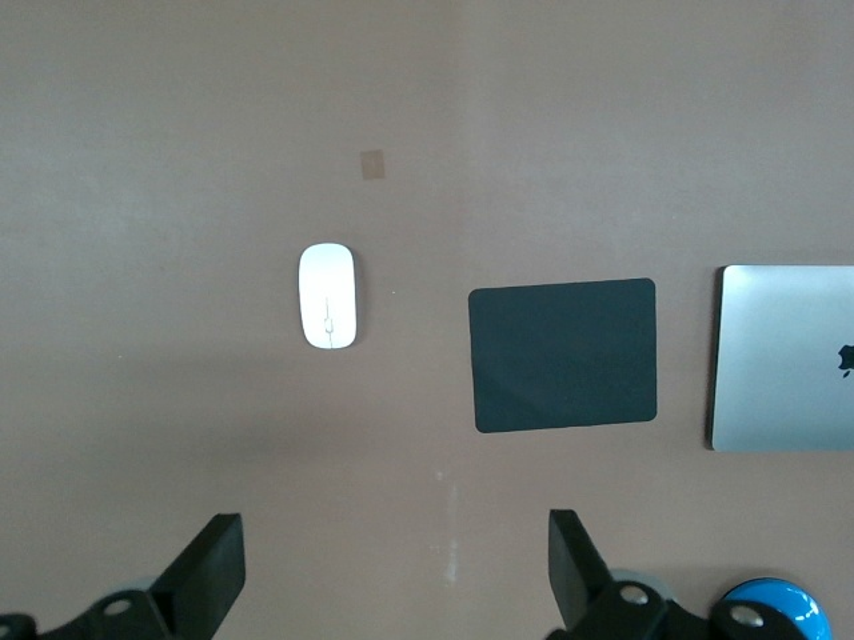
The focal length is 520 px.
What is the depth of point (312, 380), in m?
0.574
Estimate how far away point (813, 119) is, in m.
0.545
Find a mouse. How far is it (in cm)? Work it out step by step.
Position in the image: (327, 270)
Opposite edges: (327, 243), (327, 348)
Apparent size = 348 − 243 = 105 px
True size ≈ 11.4 cm
Distance = focal length × true size / apparent size = 520 × 11.4 / 105 = 56.5 cm
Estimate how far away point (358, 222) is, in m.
0.551
